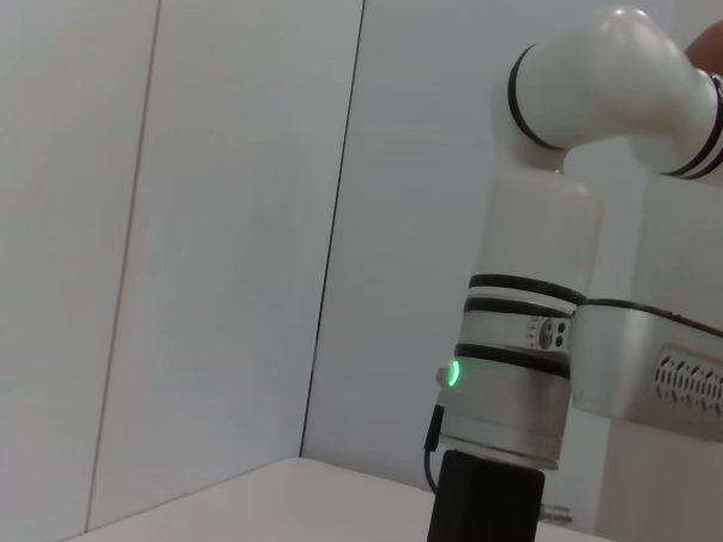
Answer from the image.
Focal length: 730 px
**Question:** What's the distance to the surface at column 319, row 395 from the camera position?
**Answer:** 97 cm

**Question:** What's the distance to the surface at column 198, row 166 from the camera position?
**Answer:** 69 cm

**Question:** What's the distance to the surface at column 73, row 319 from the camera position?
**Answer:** 57 cm

